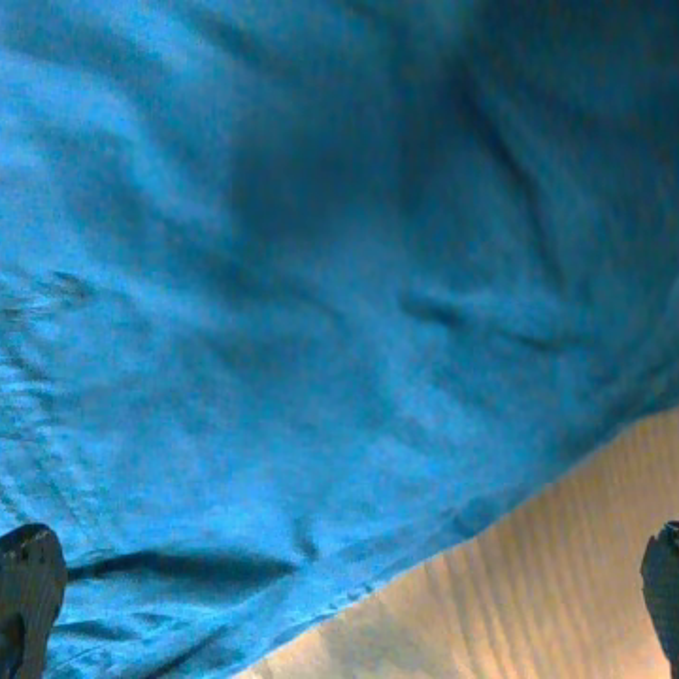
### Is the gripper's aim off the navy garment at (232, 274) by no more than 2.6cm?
no

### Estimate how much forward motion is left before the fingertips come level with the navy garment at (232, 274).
7.3cm more.

